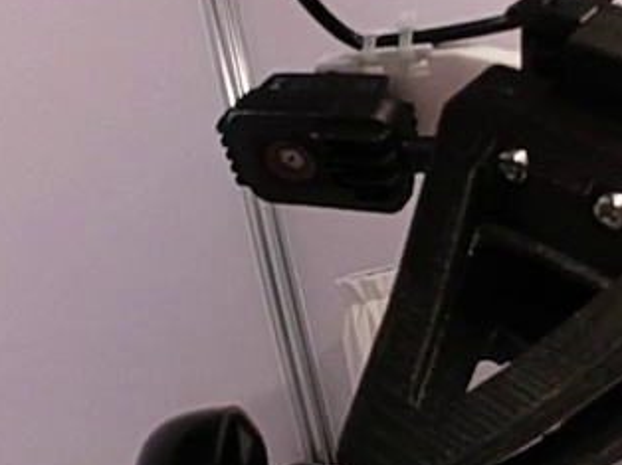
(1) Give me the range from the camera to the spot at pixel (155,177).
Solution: Around 74.7 centimeters
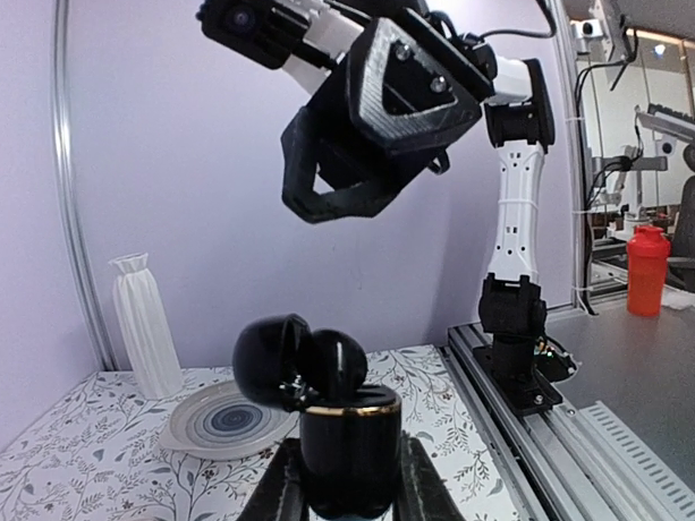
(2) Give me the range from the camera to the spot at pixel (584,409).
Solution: Around 39.6 centimeters
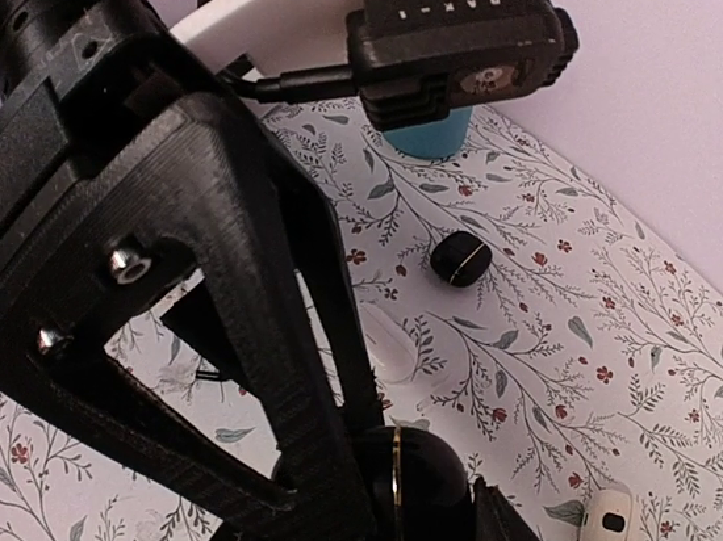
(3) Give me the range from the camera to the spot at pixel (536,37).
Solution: Around 8.2 centimeters
